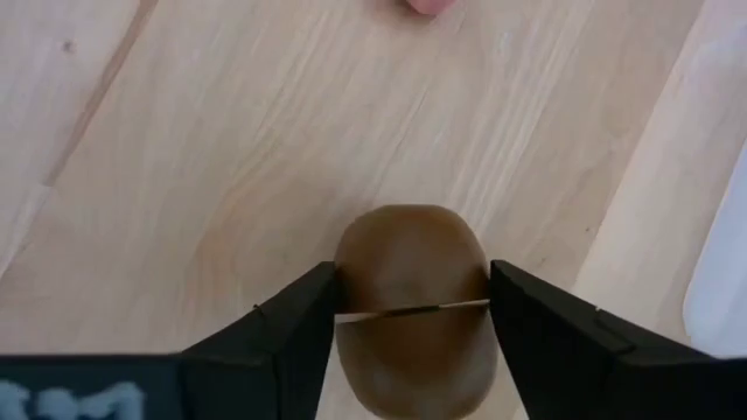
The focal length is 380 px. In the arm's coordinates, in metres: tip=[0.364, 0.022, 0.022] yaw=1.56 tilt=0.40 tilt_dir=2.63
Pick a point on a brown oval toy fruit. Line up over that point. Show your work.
Brown oval toy fruit: at (418, 359)
Spot straight below the gripper: (409, 276)
Offset right in the image ~ -0.003 m
Offset up in the image ~ -0.018 m
Image right, in the arm's axes = (cos(yaw), sin(yaw)) = (cos(1.56), sin(1.56)) = (0.011, 1.000)
Image up, in the arm's axes = (-sin(yaw), cos(yaw)) = (-1.000, 0.011)
Move = offset right * image right + offset up * image up = -0.003 * (0.011, 1.000) + (-0.018) * (-1.000, 0.011) = (0.018, -0.003) m
Goal = tip + move = (0.364, 0.022) + (0.018, -0.003) = (0.382, 0.019) m
Length of the move = sqrt(0.018**2 + (-0.003)**2) = 0.018 m
Lined up already (within 0.02 m)? 0.018 < 0.02, so yes
